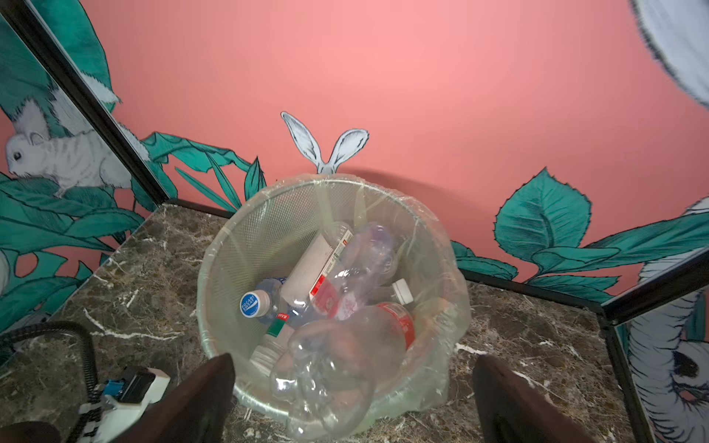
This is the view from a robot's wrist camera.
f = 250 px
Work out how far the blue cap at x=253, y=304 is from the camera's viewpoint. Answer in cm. It's about 31.2 cm away.
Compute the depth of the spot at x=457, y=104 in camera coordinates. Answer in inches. Estimated at 14.6 in.
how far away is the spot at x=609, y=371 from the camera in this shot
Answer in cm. 46.1 cm or so.
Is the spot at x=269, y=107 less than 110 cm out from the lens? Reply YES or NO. YES
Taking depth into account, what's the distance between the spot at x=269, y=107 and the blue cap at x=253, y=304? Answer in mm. Straight line: 332 mm.
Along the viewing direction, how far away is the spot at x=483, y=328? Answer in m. It's about 0.509 m away.
